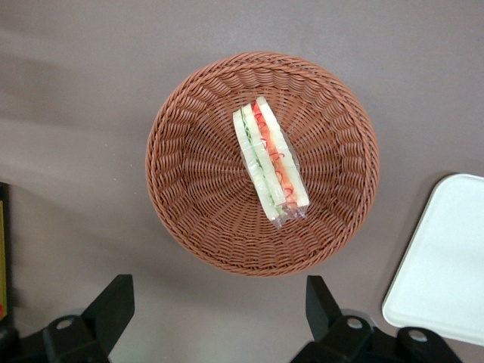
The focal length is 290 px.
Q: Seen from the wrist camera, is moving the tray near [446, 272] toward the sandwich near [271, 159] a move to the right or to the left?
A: Left.
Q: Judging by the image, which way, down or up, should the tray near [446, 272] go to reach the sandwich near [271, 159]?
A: Up.
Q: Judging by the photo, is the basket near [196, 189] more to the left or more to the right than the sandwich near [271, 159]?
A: Left.
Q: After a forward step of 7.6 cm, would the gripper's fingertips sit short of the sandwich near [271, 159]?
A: Yes.
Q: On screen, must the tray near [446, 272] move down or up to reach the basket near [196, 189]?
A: Up.
